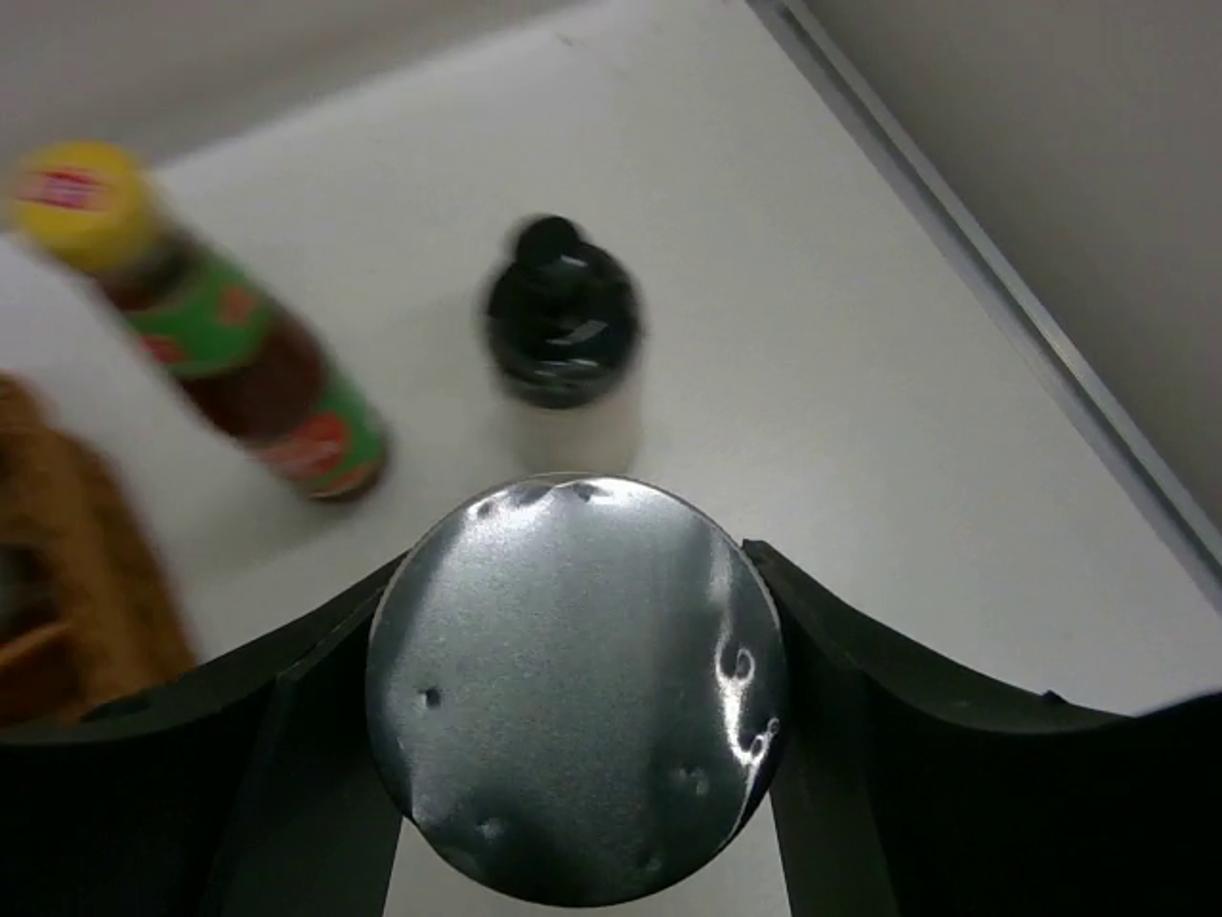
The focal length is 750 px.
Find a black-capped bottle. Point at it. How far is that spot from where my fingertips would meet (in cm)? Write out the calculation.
Where the fingertips would meet: pixel (589, 563), depth ~ 14.9 cm
Black-capped bottle: pixel (558, 335), depth ~ 25.1 cm
Ahead = object depth - fingertip depth = 25.1 - 14.9 = 10.2 cm
Right of the fingertips ~ -1.4 cm
Down from the fingertips ~ -6.3 cm
Straight-line distance = sqrt(ahead**2 + right**2 + down**2) = sqrt(10.2**2 + (-1.4)**2 + (-6.3)**2) = 12.1 cm
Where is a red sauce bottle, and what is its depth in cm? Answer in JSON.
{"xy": [239, 354], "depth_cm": 23.5}
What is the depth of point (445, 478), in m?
0.359
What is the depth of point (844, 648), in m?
0.090
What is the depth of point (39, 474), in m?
0.296
